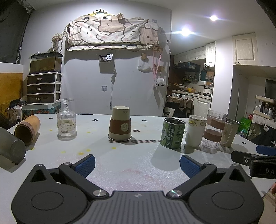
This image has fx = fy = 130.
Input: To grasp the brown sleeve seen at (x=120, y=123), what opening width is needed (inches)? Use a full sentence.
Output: For the brown sleeve seen at (x=120, y=123), the width is 1.7 inches.
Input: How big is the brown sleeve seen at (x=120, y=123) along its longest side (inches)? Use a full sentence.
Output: The length of the brown sleeve seen at (x=120, y=123) is about 2.7 inches.
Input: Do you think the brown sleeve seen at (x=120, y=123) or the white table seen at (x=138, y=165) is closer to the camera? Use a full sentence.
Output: For the brown sleeve seen at (x=120, y=123) versus the white table seen at (x=138, y=165), closer to the camera is the white table.
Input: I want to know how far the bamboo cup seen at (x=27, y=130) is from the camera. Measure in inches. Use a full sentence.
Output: The bamboo cup seen at (x=27, y=130) appears at a camera distance of 11.6 inches.
